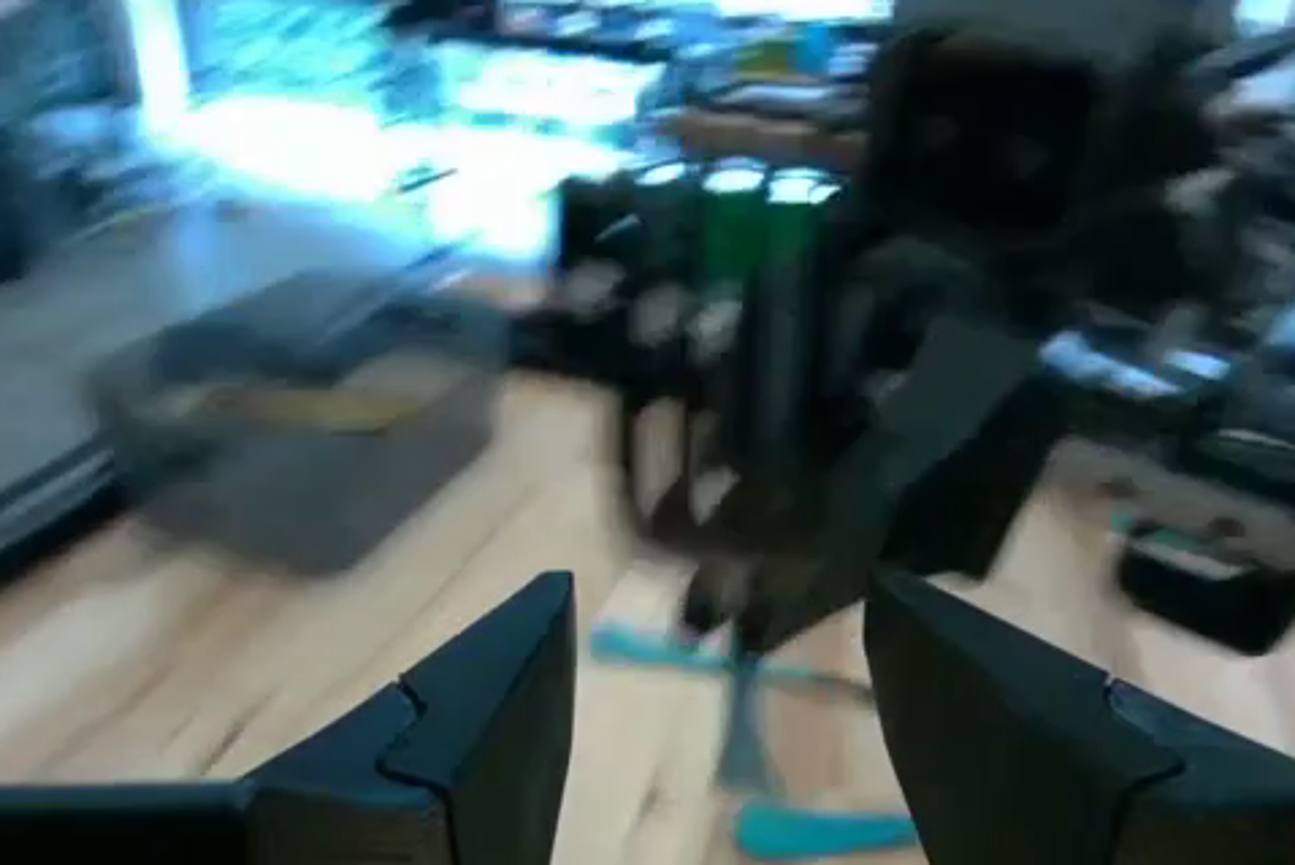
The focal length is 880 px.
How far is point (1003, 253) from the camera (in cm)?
18.4
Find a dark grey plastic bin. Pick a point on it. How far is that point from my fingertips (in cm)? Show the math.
Where the fingertips would meet: pixel (724, 612), depth ~ 11.0 cm
Dark grey plastic bin: pixel (288, 492), depth ~ 38.2 cm
Ahead = object depth - fingertip depth = 38.2 - 11.0 = 27.2 cm
Right of the fingertips ~ -16.5 cm
Down from the fingertips ~ -0.4 cm
Total distance = sqrt(ahead**2 + right**2 + down**2) = sqrt(27.2**2 + (-16.5)**2 + (-0.4)**2) = 31.8 cm
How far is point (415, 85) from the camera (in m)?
3.673
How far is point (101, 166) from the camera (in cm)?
355.8
